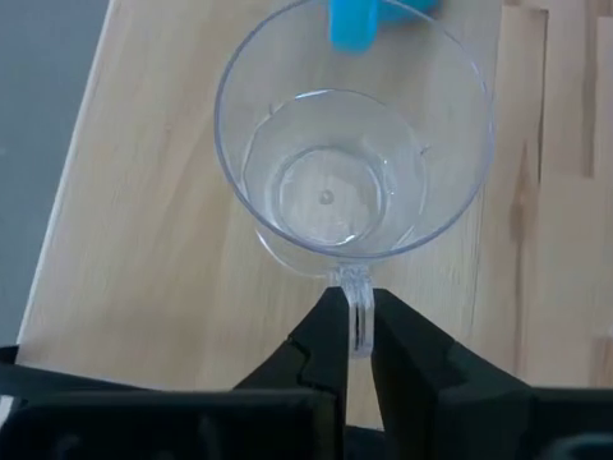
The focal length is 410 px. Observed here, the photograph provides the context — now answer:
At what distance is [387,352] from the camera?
0.256 feet

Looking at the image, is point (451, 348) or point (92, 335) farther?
point (92, 335)

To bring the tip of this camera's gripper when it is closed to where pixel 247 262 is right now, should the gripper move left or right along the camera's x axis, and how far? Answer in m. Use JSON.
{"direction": "left", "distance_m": 0.062}

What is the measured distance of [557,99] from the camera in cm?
35.2

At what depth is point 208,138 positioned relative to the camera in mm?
364

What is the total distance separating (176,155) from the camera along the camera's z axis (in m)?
0.363

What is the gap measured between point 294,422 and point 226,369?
312 mm

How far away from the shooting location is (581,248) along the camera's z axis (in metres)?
0.327

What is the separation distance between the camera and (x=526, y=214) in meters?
0.335

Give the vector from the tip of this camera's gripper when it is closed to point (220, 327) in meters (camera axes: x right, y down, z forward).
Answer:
(-0.082, 0.058, 0.223)

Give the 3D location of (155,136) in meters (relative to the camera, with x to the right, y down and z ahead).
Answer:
(-0.133, -0.083, 0.368)

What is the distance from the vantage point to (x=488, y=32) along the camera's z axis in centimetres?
36.8

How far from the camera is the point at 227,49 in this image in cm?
37.9

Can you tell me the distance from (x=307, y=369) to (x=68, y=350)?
13.45 inches

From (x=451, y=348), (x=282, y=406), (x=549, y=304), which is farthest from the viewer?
(x=549, y=304)

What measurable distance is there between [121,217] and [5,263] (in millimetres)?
1063

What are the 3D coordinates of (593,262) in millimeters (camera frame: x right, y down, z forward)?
(232, 26, 324)

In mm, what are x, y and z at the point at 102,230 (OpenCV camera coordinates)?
(-172, 0, 353)

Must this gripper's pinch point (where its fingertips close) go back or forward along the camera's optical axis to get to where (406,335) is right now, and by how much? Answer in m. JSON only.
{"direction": "back", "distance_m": 0.033}

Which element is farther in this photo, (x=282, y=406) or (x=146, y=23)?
(x=146, y=23)

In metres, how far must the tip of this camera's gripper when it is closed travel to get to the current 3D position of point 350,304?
0.015

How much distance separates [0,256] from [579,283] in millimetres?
1369

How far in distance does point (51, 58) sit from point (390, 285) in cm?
139.3

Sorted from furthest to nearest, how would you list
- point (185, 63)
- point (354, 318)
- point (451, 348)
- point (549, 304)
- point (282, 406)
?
point (185, 63) > point (549, 304) > point (354, 318) > point (451, 348) > point (282, 406)

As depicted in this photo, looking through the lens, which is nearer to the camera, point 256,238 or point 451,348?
point 451,348

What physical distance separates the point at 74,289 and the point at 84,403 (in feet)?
1.169

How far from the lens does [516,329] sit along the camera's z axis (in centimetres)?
31.9
